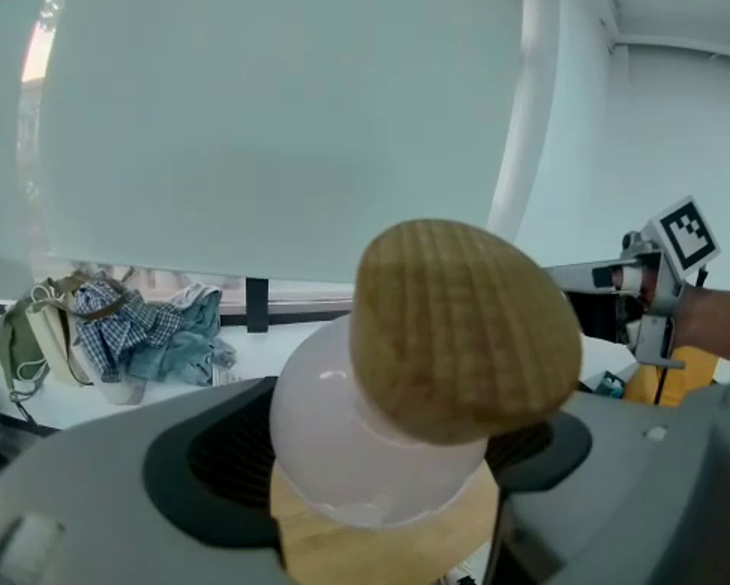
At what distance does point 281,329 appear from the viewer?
0.889 m

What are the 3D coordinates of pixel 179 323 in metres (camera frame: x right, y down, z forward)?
(-0.530, 0.100, 0.553)

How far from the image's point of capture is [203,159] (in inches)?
18.85

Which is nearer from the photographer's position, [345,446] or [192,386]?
[345,446]

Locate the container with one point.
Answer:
(347, 440)

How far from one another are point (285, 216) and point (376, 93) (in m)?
0.481

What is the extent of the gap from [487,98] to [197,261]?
1228 mm

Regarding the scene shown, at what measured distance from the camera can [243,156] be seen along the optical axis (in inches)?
20.36

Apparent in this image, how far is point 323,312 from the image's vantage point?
0.991 metres

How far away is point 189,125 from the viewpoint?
41.6 centimetres

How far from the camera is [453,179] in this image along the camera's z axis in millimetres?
769

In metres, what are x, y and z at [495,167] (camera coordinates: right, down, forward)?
(0.569, -0.536, 0.803)

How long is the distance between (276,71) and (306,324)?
2.951ft

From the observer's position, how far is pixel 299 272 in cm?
75.2

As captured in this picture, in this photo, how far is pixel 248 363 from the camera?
0.700 meters

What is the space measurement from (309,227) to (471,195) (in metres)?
0.667

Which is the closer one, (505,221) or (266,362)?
(266,362)

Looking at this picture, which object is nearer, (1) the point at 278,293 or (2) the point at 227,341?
(2) the point at 227,341
